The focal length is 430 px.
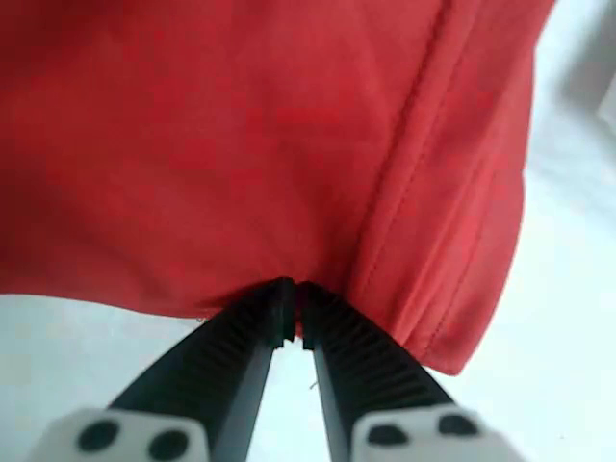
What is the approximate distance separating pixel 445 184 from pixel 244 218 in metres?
0.06

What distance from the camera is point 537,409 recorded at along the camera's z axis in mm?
151

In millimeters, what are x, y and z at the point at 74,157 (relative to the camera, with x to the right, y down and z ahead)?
(-67, -20, 120)

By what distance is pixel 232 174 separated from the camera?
4.91 inches

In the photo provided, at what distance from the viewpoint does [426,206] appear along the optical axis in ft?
0.41

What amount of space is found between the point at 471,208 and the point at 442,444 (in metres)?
0.07

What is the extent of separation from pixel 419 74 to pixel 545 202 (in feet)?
0.18

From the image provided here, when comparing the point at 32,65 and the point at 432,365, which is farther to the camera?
the point at 432,365

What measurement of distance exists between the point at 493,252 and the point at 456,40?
6.2cm

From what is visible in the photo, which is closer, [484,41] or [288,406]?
[484,41]

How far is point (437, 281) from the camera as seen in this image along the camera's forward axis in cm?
13.1

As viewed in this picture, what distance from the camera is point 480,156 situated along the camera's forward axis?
0.404 feet

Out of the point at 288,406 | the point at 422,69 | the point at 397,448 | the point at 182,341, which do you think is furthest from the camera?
the point at 288,406

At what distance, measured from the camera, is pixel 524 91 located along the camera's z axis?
12.3cm

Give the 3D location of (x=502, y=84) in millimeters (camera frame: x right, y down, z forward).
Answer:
(51, -41, 120)

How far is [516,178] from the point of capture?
5.13 inches

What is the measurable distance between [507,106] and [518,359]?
0.08 metres

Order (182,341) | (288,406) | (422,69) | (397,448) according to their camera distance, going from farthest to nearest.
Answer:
(288,406)
(422,69)
(182,341)
(397,448)

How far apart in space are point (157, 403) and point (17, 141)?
8.5 cm

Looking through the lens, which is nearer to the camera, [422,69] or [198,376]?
[198,376]

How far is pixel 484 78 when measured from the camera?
121mm

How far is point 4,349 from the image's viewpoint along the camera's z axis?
0.14 m

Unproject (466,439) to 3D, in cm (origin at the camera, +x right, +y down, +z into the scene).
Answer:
(2.5, 3.5, 7.3)
